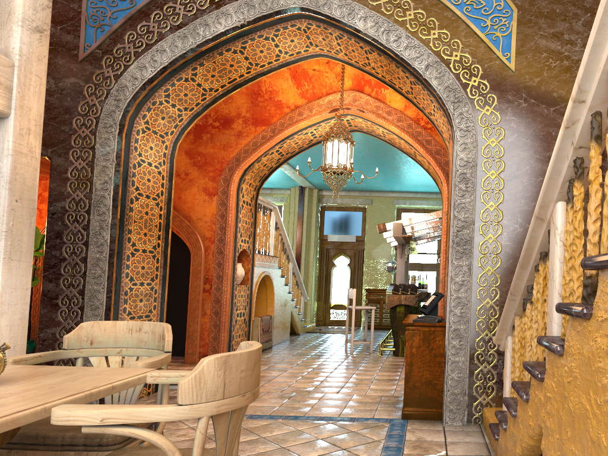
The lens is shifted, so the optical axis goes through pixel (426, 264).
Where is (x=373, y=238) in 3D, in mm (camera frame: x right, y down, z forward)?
(-1709, -840, 16421)

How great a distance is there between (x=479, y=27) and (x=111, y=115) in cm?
403

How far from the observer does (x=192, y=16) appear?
18.1 feet

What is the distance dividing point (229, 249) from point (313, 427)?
4.57 meters

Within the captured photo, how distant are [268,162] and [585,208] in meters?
6.15

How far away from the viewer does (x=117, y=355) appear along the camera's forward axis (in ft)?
10.2

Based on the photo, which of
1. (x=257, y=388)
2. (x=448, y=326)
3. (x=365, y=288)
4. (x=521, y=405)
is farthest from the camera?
(x=365, y=288)

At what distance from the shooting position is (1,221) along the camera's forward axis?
10.8ft

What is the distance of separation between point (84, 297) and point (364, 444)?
136 inches

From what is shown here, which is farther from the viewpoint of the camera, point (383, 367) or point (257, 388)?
point (383, 367)

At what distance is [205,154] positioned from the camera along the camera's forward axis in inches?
342

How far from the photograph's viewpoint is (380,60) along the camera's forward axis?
586 cm

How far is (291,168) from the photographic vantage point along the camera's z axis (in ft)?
43.4

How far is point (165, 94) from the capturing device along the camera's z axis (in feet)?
19.0

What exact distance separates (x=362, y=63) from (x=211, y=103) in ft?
6.63

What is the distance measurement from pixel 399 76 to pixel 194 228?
188 inches

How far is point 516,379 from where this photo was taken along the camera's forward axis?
3.86 m

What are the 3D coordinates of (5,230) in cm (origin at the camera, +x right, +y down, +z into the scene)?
(-274, -22, 330)

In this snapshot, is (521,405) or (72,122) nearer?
(521,405)

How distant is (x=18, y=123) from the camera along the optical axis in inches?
132

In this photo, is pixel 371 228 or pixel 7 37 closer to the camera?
pixel 7 37

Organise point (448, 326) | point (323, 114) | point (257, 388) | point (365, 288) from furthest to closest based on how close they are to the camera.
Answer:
point (365, 288) → point (323, 114) → point (448, 326) → point (257, 388)

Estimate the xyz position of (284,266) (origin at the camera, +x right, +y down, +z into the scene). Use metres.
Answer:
(-3.40, 0.06, 12.16)
